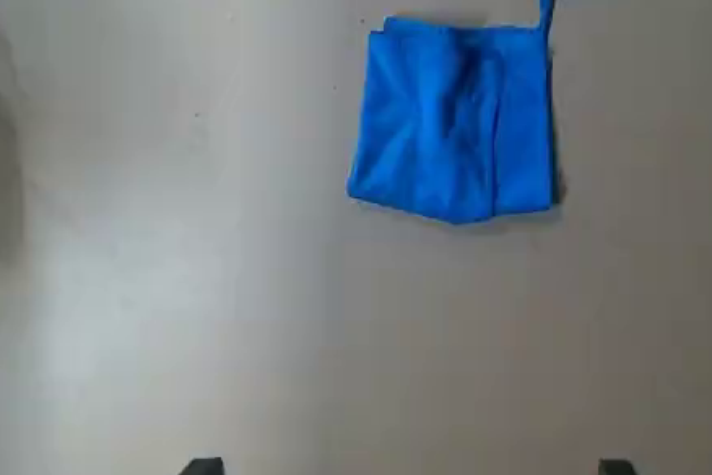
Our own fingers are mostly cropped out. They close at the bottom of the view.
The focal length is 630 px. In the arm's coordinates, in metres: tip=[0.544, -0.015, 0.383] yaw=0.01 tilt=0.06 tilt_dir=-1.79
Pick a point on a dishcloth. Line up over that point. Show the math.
Dishcloth: pixel (452, 117)
Going straight down, the gripper lands at: (448, 230)
Gap right in the picture ≈ 0.005 m
Gap up in the picture ≈ 0.092 m
Picture right, in the arm's axes = (cos(yaw), sin(yaw)) = (cos(0.01), sin(0.01)) = (1.000, 0.010)
Picture up, in the arm's axes = (-sin(yaw), cos(yaw)) = (-0.010, 1.000)
Move = gap right × picture right + gap up × picture up = 0.005 × (1.000, 0.010) + 0.092 × (-0.010, 1.000) = (0.004, 0.092) m
Goal = tip + move = (0.544, -0.015) + (0.004, 0.092) = (0.548, 0.077) m
Distance to move = √(0.004² + 0.092²) = 0.092 m
Lined up to begin with (within 0.02 m)? 0.092 ≥ 0.02, so no
